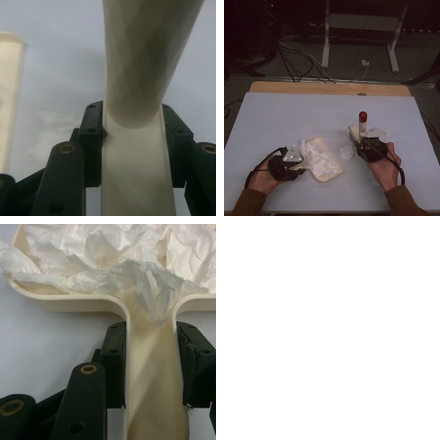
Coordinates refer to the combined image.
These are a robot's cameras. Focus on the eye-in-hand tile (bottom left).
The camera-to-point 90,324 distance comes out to 134 mm.
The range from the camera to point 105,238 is 114 mm.
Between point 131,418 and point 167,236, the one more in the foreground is point 131,418.
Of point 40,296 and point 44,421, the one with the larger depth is point 40,296.
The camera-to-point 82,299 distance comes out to 96 mm.
